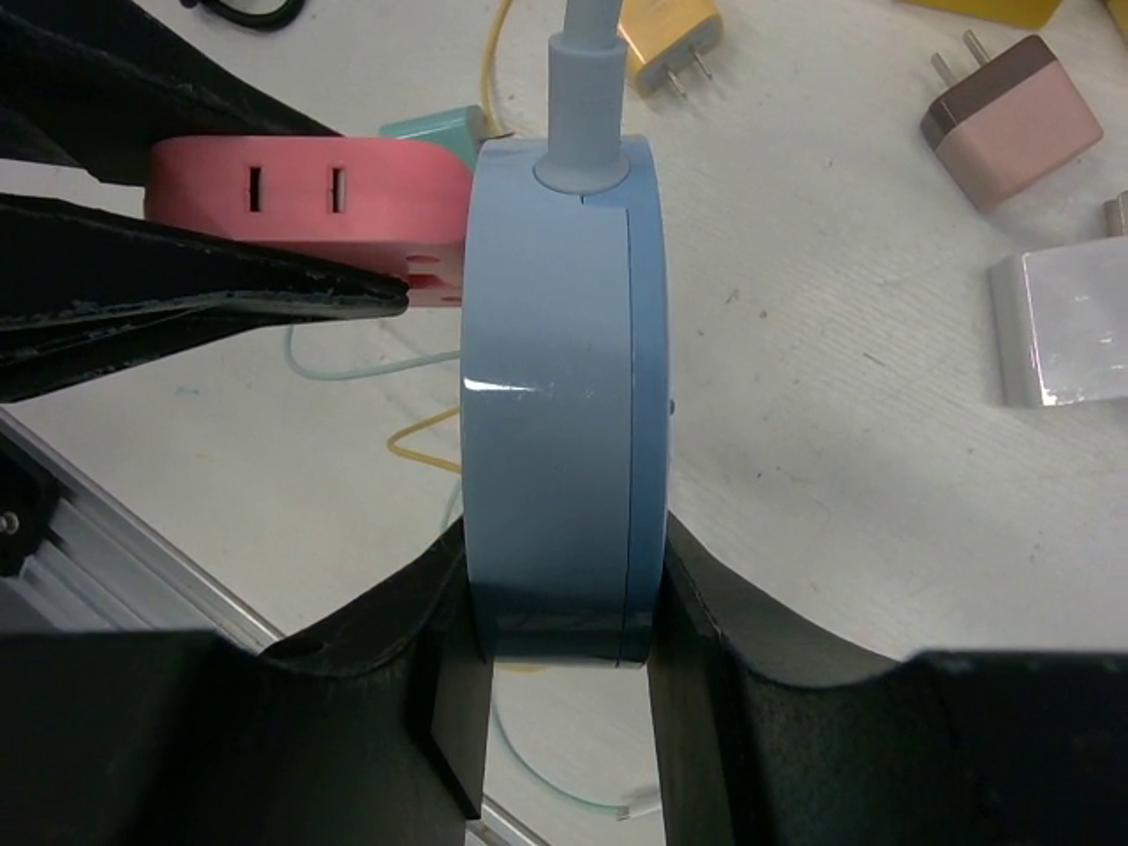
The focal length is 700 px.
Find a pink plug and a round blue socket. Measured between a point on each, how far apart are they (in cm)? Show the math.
Pink plug: pixel (374, 203), depth ~ 10.6 cm
Round blue socket: pixel (566, 342), depth ~ 9.1 cm
Offset in the image plane ~ 3.8 cm
Depth offset = 10.6 - 9.1 = 1.5 cm
Distance = sqrt(offset in the image plane**2 + depth offset**2) = sqrt(3.8**2 + 1.5**2) = 4.1 cm
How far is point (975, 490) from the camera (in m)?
0.274
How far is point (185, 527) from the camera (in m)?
0.387
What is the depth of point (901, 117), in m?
0.273
